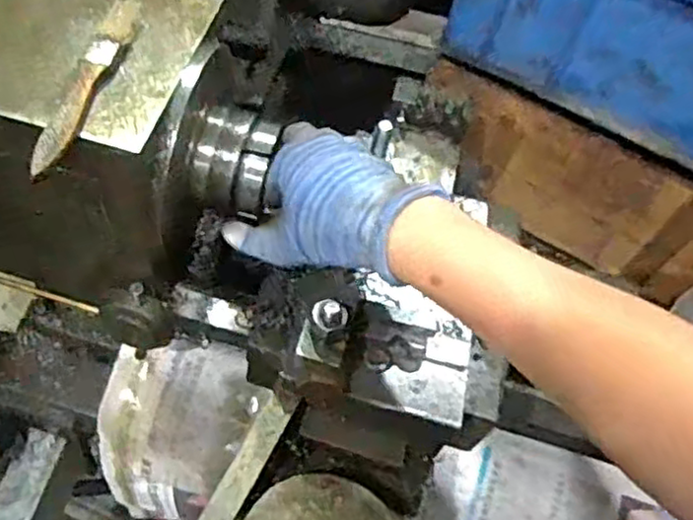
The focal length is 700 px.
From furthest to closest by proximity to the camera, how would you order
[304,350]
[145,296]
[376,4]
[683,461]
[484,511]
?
[376,4] → [484,511] → [145,296] → [304,350] → [683,461]

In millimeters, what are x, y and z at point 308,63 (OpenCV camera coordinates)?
(-85, -409, 1444)

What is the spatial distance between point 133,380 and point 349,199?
1.048 ft

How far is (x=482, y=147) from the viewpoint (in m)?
0.72

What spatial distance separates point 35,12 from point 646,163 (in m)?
0.51

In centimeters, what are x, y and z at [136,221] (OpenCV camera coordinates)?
(-13.9, -2.5, 44.4)

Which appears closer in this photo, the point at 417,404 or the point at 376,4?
the point at 417,404

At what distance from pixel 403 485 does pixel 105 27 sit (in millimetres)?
350

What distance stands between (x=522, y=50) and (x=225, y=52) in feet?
0.91

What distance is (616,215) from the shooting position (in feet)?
2.31

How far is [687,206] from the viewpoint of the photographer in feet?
2.14

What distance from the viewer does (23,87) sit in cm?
39.9

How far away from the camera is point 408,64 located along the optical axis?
37.27 inches

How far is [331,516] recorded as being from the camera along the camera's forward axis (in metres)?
0.42

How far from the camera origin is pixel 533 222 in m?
0.76

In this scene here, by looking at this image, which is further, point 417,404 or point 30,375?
point 30,375

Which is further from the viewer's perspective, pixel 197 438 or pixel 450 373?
pixel 197 438

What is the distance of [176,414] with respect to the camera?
603 mm

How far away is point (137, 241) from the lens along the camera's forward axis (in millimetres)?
461

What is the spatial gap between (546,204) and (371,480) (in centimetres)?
37.9

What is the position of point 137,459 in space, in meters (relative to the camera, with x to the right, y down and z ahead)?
(-0.189, 0.178, 0.616)

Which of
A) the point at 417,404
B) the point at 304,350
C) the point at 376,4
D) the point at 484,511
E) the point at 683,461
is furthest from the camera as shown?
the point at 376,4

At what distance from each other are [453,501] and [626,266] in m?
0.29
